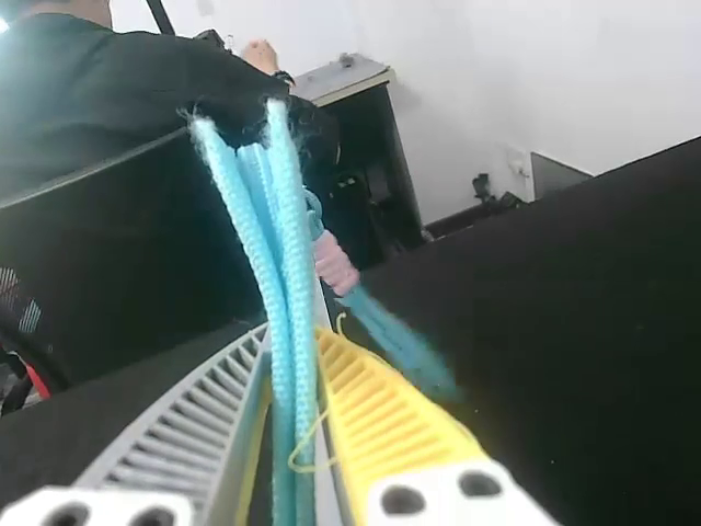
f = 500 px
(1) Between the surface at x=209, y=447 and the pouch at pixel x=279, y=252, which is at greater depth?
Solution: The pouch at pixel x=279, y=252.
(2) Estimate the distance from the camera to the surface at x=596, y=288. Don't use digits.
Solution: Forty-two centimetres.
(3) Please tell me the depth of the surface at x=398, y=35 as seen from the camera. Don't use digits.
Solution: One hundred seventy-nine centimetres.
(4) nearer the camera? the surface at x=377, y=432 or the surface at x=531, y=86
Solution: The surface at x=377, y=432.
